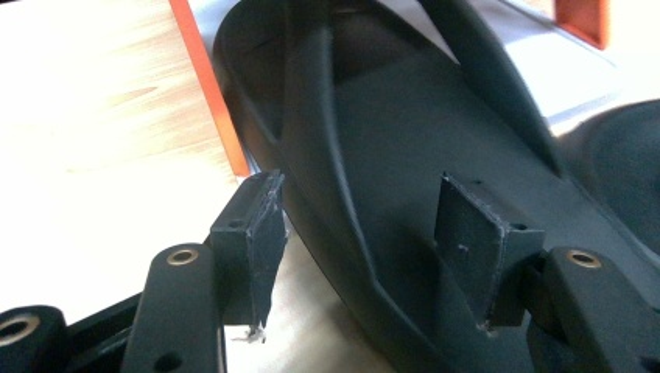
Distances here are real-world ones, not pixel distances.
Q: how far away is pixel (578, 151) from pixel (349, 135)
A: About 11.7 cm
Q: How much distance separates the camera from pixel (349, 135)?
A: About 14.7 cm
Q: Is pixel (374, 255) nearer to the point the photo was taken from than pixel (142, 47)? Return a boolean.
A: True
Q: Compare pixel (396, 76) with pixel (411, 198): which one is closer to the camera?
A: Pixel (411, 198)
